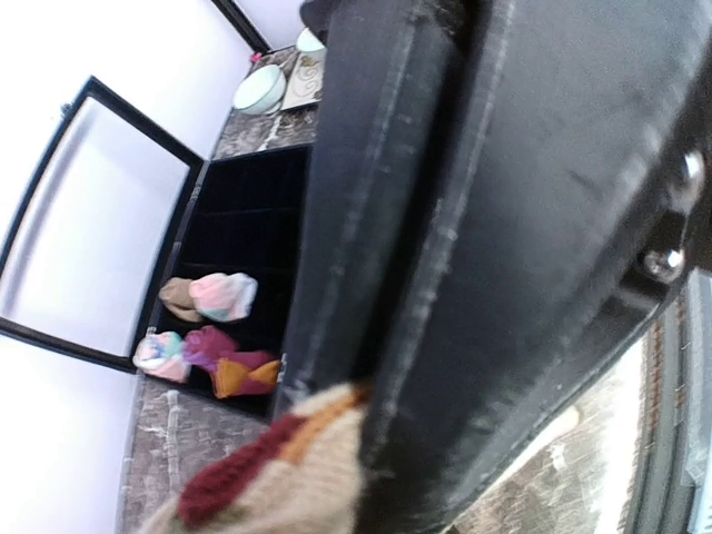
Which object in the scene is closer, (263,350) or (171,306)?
(263,350)

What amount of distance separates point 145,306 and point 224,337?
157 mm

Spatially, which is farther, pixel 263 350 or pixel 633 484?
pixel 263 350

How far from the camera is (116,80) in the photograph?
53.1cm

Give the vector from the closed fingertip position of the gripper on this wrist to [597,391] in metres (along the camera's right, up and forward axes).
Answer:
(0.244, -0.066, 0.214)

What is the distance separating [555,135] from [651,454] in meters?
0.404

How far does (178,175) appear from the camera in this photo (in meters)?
0.569

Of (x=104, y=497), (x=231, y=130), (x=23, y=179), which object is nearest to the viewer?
(x=23, y=179)

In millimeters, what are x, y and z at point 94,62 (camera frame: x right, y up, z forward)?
(-430, 349, 484)

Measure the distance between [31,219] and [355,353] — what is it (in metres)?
0.579

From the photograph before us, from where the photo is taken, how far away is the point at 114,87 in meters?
0.529

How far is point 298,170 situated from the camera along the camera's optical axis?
0.515 metres

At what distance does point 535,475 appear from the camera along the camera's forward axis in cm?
7.7

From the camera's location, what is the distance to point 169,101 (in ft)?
2.116

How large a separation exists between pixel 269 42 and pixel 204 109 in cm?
30.7

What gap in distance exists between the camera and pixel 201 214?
0.560m

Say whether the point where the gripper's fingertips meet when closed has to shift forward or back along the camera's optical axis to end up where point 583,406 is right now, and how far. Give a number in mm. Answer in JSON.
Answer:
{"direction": "forward", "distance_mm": 215}

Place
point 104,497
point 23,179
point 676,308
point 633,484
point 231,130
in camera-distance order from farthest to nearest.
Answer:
point 231,130 > point 104,497 > point 23,179 > point 676,308 > point 633,484

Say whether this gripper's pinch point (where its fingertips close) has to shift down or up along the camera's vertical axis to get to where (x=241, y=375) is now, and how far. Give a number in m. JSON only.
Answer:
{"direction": "down", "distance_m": 0.064}

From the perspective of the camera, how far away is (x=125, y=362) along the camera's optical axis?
1.513ft

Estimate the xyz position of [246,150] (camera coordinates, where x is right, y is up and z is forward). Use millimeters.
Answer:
(-187, 220, 674)

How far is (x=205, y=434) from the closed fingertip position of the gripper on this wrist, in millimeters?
478

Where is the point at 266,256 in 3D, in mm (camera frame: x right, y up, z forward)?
(-104, 16, 485)

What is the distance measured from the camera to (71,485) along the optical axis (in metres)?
0.450

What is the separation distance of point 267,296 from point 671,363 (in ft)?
1.543

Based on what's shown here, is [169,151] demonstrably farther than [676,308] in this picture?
Yes

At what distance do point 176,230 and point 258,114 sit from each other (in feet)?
0.905
